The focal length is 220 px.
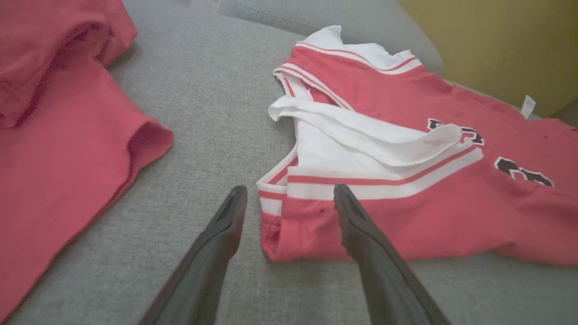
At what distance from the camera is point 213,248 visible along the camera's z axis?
70 millimetres

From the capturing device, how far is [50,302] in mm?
83

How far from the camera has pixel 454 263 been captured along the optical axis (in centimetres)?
13.9

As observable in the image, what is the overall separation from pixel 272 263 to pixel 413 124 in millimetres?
183

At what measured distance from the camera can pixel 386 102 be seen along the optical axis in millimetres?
217

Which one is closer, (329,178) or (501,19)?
(329,178)

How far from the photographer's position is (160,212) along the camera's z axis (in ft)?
0.367

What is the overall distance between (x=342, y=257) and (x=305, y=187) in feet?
0.138

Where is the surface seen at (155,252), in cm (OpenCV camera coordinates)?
(-6.3, 3.7, 10.2)

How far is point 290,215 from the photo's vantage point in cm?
11.1

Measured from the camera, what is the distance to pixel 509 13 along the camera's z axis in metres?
0.439

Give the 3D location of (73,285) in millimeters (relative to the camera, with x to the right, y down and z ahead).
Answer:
(-91, 48, 88)

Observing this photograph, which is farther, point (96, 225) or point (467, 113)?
point (467, 113)

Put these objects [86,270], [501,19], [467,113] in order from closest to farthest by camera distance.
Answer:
[86,270]
[467,113]
[501,19]

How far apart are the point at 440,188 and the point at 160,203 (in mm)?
174

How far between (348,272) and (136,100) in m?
0.173

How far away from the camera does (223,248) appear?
0.074 metres
